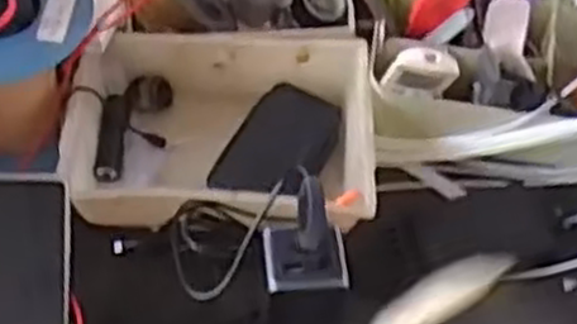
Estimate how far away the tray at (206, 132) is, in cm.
78.4
